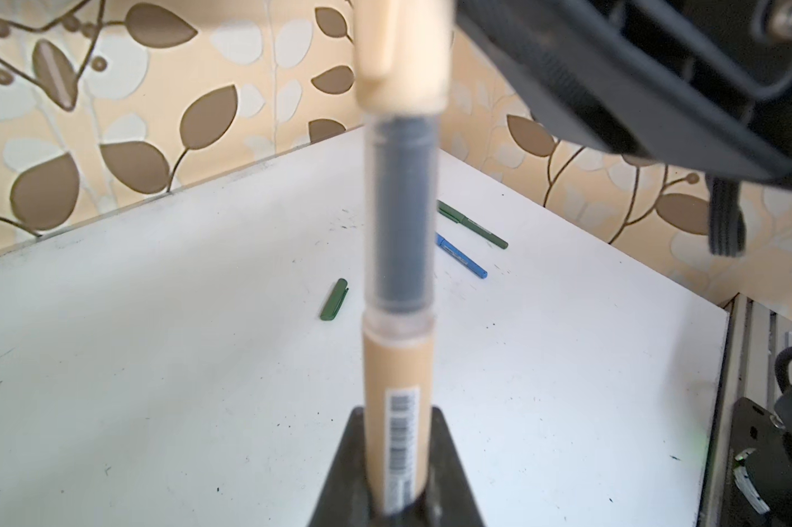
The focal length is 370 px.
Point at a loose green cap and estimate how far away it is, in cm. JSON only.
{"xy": [333, 299], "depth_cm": 45.4}
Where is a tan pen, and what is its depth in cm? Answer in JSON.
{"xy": [393, 403], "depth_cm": 5.6}
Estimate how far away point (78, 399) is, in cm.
34.0
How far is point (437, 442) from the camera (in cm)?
7.8
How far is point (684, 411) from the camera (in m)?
0.42
